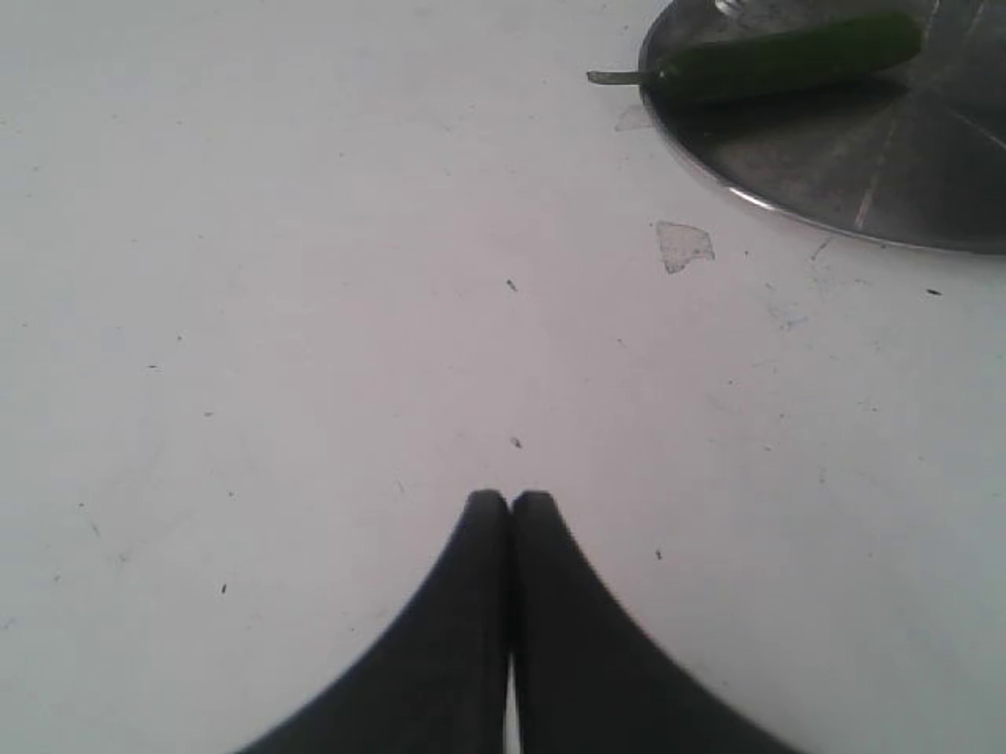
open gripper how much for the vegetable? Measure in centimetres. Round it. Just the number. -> 3
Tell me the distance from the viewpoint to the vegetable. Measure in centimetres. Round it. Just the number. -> 35
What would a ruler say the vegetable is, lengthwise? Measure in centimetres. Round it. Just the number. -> 13
